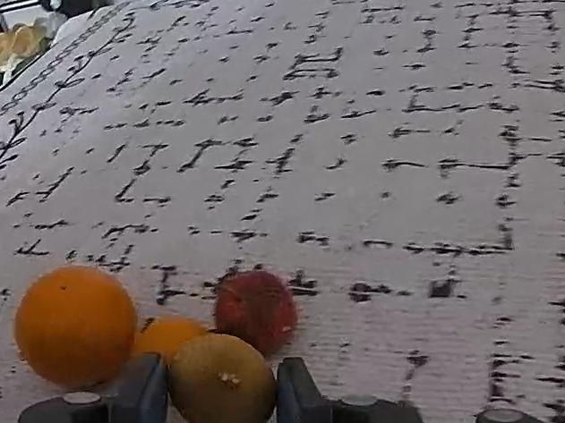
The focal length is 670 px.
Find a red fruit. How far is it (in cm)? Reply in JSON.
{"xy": [254, 308], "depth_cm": 19.2}
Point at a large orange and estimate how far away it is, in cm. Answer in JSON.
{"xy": [75, 325], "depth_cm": 19.5}
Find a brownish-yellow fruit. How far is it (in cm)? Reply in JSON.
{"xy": [219, 377], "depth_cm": 12.5}
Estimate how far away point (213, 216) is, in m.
0.253
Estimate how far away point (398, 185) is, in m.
0.237
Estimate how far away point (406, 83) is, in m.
0.295
